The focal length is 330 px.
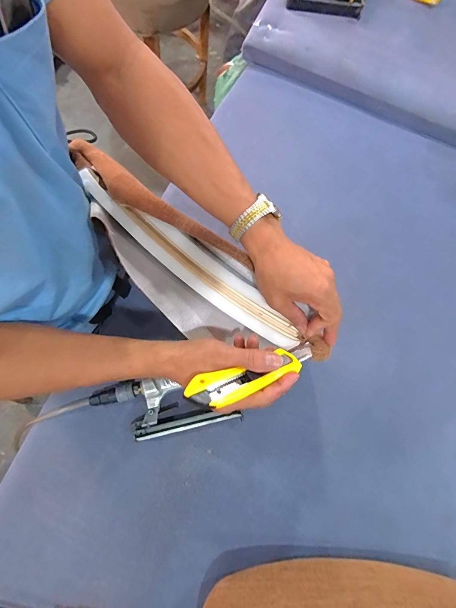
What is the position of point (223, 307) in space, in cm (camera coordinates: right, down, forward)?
(-0.5, 0.5, 40.9)

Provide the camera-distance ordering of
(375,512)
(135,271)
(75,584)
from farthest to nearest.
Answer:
1. (375,512)
2. (75,584)
3. (135,271)

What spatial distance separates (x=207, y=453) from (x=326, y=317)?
1.055 feet

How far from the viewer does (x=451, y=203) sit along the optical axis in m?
0.703

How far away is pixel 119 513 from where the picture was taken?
501mm

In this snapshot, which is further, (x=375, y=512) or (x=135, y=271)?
(x=375, y=512)

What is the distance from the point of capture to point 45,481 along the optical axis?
51.2 cm

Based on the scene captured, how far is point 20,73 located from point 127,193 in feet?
0.603

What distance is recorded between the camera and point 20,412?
118.0 centimetres

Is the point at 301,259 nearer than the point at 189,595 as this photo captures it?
Yes

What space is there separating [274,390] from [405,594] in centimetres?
39.3

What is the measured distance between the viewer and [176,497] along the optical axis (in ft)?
1.681

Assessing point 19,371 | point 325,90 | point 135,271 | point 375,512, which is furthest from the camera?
point 325,90

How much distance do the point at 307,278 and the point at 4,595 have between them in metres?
0.607

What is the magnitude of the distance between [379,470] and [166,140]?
0.596m

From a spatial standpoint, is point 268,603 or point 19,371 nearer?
point 19,371

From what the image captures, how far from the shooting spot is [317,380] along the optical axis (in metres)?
0.586

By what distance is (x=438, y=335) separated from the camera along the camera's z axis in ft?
2.036

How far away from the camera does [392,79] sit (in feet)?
2.490

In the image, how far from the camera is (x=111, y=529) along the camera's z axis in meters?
0.493

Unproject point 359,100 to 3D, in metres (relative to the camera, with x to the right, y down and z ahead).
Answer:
(0.310, -0.480, 0.768)

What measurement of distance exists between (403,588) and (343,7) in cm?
116.3

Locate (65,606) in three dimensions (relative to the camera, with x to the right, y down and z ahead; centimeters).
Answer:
(-22.7, 42.3, 45.6)
